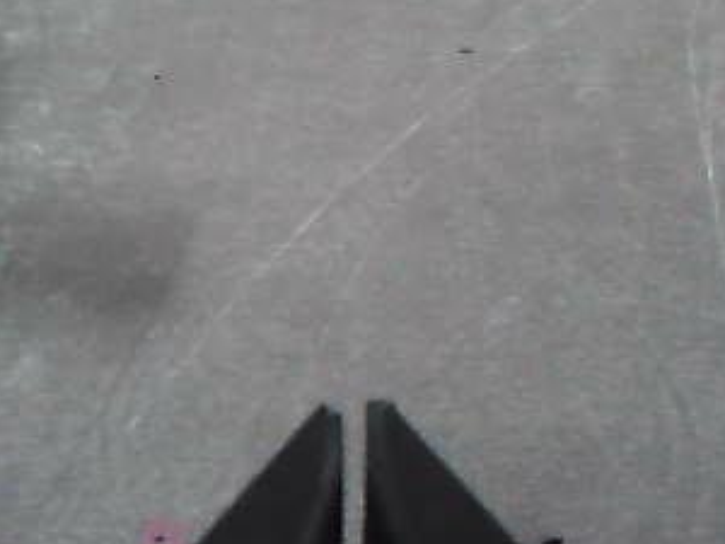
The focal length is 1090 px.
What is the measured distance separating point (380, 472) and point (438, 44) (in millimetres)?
366

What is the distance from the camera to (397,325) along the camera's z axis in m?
0.31

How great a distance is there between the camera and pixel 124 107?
401 mm

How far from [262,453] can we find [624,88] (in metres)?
0.23

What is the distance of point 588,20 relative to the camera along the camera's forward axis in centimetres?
47.2

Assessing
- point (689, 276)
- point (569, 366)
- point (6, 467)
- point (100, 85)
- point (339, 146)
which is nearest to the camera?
point (6, 467)

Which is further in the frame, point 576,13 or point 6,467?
point 576,13

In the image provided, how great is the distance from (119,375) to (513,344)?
10.9 centimetres

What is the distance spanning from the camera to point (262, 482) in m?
0.10

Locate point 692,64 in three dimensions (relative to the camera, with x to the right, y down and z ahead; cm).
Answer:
(13.6, -8.6, 44.4)

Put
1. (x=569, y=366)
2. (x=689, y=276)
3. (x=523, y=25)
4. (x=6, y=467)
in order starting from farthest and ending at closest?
(x=523, y=25), (x=689, y=276), (x=569, y=366), (x=6, y=467)

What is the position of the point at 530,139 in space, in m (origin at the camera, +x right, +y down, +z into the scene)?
(0.061, -0.048, 0.394)

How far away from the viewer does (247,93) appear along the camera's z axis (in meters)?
0.41

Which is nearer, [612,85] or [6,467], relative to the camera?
[6,467]

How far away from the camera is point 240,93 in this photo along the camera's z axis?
0.41 metres

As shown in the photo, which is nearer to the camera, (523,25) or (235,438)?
(235,438)

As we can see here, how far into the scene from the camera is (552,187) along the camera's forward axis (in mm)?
371

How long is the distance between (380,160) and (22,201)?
0.12m

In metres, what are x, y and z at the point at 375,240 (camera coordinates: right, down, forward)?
(0.004, -0.010, 0.344)

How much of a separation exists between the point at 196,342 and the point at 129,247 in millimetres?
49

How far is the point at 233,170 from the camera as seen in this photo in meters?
0.37

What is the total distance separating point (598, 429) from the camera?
28.6cm

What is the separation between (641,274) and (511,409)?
7.4 cm
